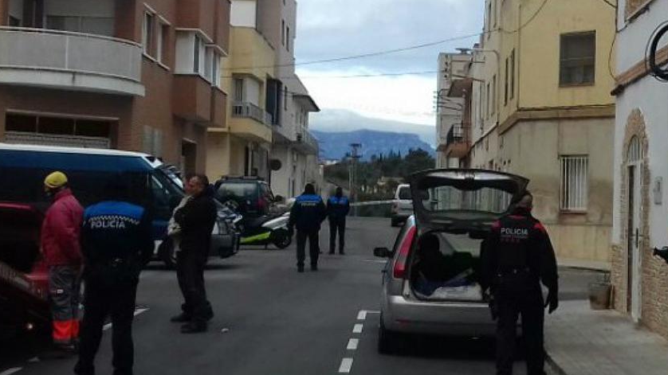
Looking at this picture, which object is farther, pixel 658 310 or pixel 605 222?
pixel 605 222

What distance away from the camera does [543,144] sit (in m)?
29.6

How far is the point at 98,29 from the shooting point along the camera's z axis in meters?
30.7

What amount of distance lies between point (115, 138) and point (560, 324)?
18194mm

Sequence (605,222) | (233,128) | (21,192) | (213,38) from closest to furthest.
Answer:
(21,192) → (605,222) → (213,38) → (233,128)

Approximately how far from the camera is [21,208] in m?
11.9

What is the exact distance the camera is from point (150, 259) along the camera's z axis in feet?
32.3

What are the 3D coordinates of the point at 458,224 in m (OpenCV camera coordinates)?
(1.33, 0.39, 11.79)

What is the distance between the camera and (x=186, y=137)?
1479 inches

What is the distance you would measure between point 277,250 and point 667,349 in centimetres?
1688

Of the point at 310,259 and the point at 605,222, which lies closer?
the point at 310,259

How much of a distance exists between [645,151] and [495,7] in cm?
2602

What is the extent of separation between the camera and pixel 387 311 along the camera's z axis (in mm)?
11752

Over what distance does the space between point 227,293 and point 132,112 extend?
46.1ft

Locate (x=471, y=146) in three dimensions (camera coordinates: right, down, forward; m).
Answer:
(6.36, -1.88, 51.20)

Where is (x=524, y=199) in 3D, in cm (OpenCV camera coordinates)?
(179, 11, 1040)

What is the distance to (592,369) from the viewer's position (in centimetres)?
1111

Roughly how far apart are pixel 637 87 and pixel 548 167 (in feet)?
46.1

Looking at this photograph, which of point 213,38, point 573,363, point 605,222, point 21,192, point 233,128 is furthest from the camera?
point 233,128

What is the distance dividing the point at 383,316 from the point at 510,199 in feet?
7.04

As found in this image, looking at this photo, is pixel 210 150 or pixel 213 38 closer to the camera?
pixel 213 38

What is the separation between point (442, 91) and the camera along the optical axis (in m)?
78.0

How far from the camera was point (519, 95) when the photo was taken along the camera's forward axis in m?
30.2
